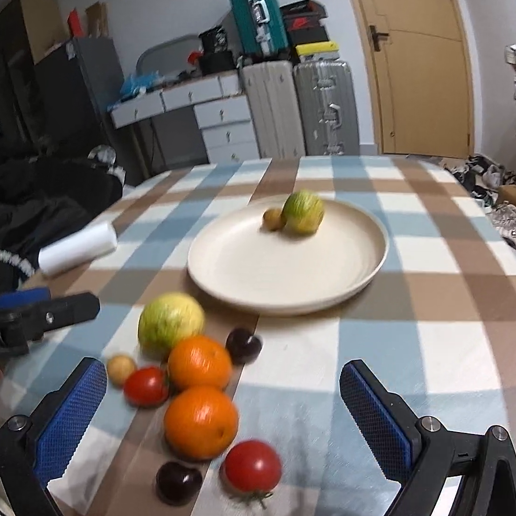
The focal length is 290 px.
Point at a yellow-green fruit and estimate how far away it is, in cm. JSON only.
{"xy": [174, 318], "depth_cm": 19.8}
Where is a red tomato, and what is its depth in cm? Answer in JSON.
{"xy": [145, 389], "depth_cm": 17.7}
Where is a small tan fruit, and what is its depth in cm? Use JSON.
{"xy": [122, 366], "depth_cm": 19.8}
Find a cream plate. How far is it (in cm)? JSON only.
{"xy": [256, 269], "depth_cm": 28.4}
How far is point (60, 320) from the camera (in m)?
0.15
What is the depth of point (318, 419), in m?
0.16
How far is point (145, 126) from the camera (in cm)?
214.0
